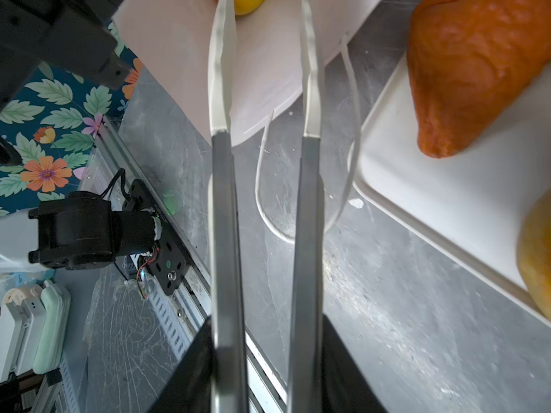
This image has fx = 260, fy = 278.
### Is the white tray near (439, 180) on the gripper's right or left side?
Right.

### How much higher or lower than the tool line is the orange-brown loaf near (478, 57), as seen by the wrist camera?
7.9 centimeters up.

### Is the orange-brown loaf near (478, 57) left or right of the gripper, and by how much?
13.0 centimeters right.

